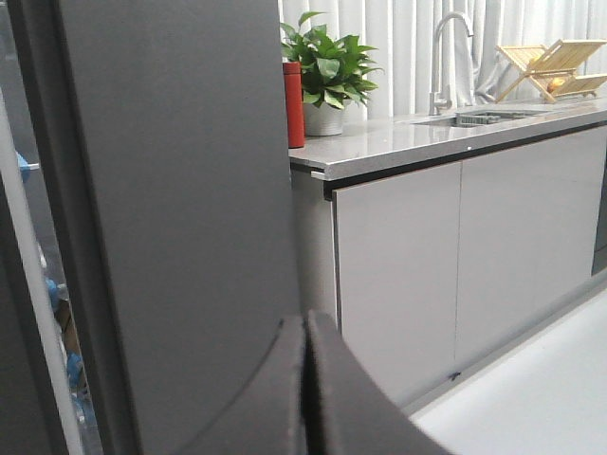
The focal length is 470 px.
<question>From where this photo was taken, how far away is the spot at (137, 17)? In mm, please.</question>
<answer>It's roughly 688 millimeters from the lens.</answer>
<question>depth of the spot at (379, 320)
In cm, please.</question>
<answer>Looks like 122.2 centimeters.</answer>
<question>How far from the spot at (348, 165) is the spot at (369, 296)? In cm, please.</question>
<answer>34.9 centimeters</answer>
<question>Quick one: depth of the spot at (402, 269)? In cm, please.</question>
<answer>Approximately 125.5 centimeters.</answer>
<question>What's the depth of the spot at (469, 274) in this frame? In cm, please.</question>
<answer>That's 146.1 centimeters.</answer>
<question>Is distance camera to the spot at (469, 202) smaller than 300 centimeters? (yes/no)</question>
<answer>Yes.</answer>
